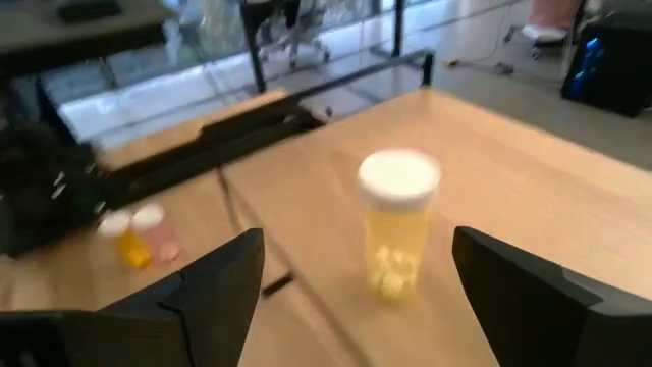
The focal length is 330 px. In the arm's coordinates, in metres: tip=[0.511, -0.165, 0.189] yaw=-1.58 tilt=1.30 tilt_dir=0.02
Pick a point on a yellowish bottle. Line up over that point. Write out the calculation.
Yellowish bottle: at (116, 229)
Spot straight below the gripper: (368, 313)
Error right in the picture ≈ -0.230 m
Error up in the picture ≈ 0.149 m
Picture right, in the arm's axes = (cos(yaw), sin(yaw)) = (cos(-1.58), sin(-1.58)) = (-0.009, -1.000)
Picture up, in the arm's axes = (-sin(yaw), cos(yaw)) = (1.000, -0.009)
Move = error right · picture right + error up · picture up = -0.230 · (-0.009, -1.000) + 0.149 · (1.000, -0.009) = (0.151, 0.229) m
New position = tip + move = (0.511, -0.165) + (0.151, 0.229) = (0.662, 0.064) m
Length of the move = √(0.151² + 0.229²) = 0.274 m
Lined up before moving (within 0.02 m)? 0.274 ≥ 0.02, so no
